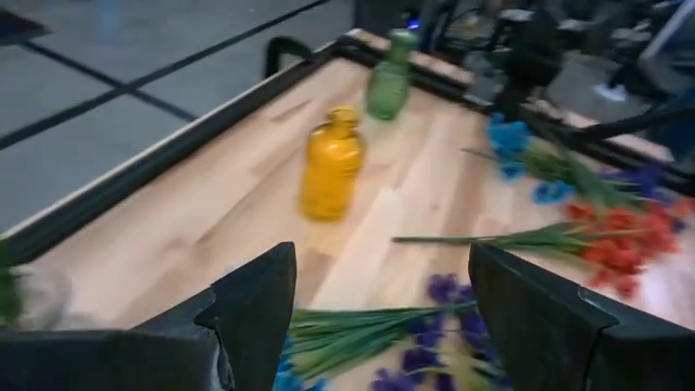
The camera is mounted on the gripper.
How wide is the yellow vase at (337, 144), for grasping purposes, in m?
That'd be about 0.056 m.
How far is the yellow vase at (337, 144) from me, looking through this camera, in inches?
13.8 in.
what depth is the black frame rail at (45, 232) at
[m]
Roughly 0.314 m.
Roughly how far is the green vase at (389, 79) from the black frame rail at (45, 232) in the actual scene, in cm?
47.2 cm or so.
